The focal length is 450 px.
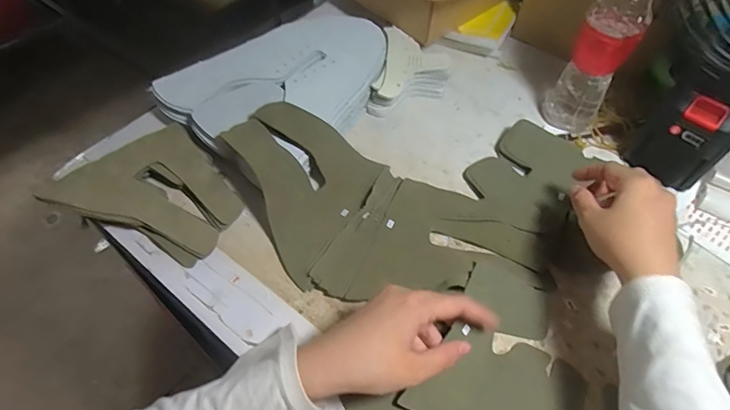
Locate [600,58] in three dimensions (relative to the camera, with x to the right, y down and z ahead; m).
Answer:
(0.238, -0.149, 0.452)

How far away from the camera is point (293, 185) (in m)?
0.444

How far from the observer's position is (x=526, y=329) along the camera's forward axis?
15.18 inches

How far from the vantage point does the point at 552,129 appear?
20.74 inches

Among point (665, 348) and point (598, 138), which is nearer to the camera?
point (665, 348)

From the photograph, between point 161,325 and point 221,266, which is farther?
point 161,325

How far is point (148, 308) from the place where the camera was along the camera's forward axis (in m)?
1.556

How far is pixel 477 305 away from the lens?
13.43 inches

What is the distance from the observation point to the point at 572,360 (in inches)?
14.65

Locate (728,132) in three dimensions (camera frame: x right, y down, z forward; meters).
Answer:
(0.340, -0.067, 0.417)

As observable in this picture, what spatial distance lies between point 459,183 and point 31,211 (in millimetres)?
1609

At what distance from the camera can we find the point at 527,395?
0.354m

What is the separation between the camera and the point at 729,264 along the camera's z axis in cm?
43.0

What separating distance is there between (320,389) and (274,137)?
262mm

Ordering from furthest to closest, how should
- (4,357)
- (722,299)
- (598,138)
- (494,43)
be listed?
(4,357) → (494,43) → (598,138) → (722,299)

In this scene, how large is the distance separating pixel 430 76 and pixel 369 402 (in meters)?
0.373

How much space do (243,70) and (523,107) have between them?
13.60 inches

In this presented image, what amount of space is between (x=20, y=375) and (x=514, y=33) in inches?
67.82

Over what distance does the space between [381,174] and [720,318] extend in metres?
0.336

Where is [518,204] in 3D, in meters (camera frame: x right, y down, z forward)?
(0.156, 0.000, 0.454)

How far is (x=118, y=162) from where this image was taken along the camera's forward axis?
18.09 inches

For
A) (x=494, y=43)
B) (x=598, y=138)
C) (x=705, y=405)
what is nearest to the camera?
(x=705, y=405)

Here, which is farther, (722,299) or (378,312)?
(722,299)
